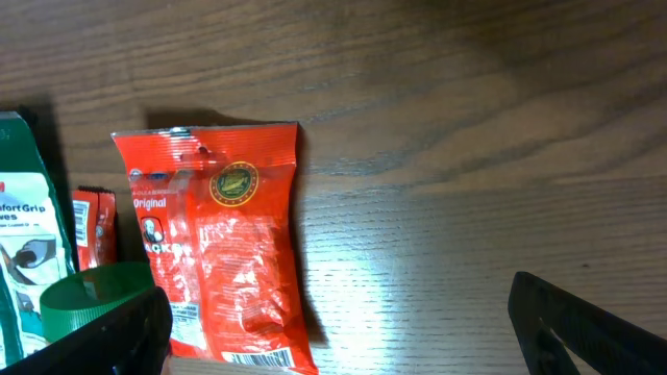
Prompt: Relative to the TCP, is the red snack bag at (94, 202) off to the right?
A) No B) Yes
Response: A)

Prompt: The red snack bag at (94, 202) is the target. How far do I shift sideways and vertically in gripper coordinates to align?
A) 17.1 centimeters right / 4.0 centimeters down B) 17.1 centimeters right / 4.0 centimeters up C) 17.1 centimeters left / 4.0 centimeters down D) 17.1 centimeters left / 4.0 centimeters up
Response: C)

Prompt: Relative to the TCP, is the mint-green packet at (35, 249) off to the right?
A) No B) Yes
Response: A)

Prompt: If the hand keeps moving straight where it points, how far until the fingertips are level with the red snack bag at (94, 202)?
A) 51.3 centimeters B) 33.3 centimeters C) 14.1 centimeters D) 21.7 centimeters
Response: C)

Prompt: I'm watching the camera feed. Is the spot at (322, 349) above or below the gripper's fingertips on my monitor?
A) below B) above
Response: A)

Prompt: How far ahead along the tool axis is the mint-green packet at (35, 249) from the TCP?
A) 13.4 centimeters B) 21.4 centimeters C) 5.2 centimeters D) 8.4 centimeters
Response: A)

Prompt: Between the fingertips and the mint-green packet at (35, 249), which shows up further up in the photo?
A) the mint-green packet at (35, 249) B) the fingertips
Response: A)

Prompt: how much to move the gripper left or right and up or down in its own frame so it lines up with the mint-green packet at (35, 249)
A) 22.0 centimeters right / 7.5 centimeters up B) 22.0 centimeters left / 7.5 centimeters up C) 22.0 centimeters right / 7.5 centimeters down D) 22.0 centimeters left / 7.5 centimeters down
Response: D)

